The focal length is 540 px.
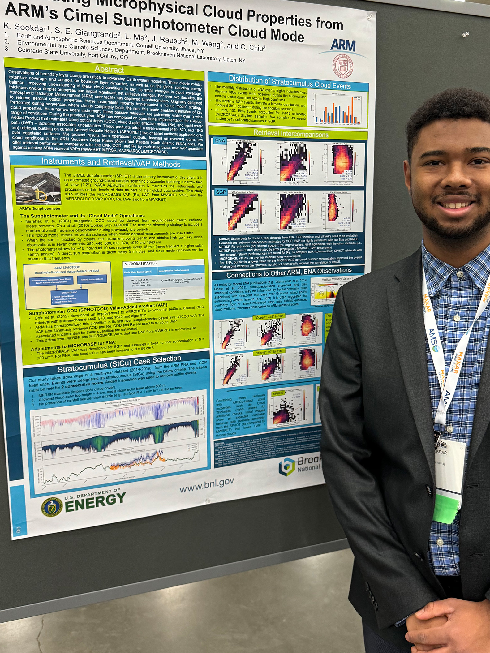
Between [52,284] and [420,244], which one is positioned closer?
[52,284]

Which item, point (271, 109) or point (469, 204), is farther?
point (271, 109)

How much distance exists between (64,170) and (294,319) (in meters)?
0.71

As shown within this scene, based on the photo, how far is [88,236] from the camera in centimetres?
131

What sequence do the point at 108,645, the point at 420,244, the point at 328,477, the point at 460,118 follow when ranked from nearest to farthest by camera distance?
the point at 460,118 → the point at 328,477 → the point at 420,244 → the point at 108,645

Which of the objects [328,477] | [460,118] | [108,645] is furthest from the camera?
[108,645]

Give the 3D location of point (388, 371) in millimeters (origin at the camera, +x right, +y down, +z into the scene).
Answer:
(319, 99, 1182)

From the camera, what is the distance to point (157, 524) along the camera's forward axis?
1506mm

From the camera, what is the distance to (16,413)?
1.34 meters

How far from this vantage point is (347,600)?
2624 mm

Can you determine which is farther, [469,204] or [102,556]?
[102,556]

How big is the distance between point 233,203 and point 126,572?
40.5 inches

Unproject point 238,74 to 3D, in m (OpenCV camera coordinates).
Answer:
(-0.02, -0.65, 1.34)

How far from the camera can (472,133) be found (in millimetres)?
1089

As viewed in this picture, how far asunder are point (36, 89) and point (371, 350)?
3.18 feet

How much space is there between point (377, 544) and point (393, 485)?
0.13 meters

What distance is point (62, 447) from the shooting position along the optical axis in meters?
1.39

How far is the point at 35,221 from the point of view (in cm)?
127

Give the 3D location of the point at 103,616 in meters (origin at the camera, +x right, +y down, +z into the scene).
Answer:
(-0.63, 1.29, 2.53)

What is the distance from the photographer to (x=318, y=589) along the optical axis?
8.69 feet

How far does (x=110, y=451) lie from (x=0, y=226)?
618mm

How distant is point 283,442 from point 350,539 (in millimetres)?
369

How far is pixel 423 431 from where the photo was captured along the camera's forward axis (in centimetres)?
112
